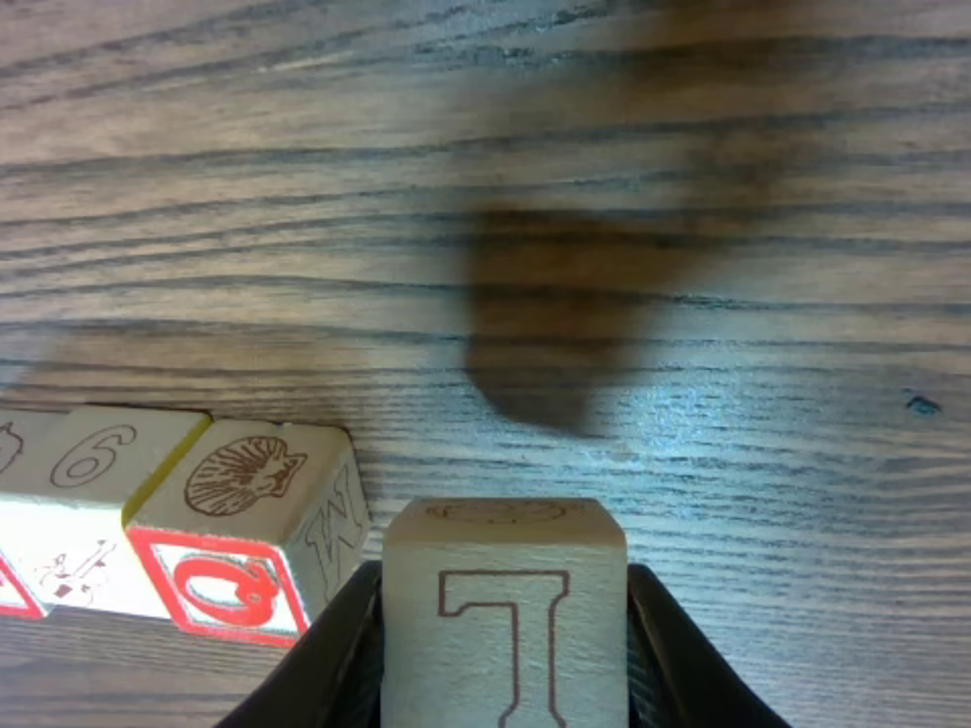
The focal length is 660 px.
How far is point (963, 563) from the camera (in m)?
0.121
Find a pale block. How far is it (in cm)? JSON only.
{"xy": [53, 512], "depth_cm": 11.3}
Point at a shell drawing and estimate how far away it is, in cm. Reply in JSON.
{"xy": [247, 472], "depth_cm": 12.0}
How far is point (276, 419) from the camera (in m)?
0.132
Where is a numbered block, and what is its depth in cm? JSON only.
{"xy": [502, 589], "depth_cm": 8.1}
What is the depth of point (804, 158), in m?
0.087
